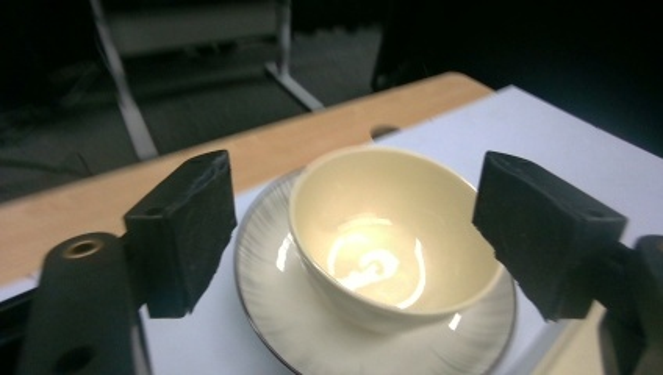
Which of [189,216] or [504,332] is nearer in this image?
[189,216]

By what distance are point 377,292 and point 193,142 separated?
1.282m

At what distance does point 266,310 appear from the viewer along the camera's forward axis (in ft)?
0.659

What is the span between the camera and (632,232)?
0.316 metres

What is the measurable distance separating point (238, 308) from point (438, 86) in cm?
45.3

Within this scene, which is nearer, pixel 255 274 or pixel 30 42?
pixel 255 274

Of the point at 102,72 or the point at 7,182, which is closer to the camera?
the point at 7,182

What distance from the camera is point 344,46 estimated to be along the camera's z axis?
2203mm

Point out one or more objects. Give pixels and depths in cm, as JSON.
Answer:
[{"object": "wooden strip", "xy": [274, 147], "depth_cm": 37.3}, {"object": "white saucer", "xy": [266, 274], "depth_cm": 22.4}, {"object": "cream bowl", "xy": [376, 235], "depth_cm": 26.5}]

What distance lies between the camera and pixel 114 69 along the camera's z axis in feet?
4.227

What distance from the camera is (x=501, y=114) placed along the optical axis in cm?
45.2

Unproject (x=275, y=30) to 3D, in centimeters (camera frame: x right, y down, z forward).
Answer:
(-27.6, -78.1, 167.8)

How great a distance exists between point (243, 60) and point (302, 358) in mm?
2005

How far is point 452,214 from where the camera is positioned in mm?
226

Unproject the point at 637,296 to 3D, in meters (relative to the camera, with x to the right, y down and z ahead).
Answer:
(0.055, 0.020, 0.061)

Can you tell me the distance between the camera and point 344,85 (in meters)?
1.794

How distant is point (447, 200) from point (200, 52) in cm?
207.8

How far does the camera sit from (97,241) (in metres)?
0.067
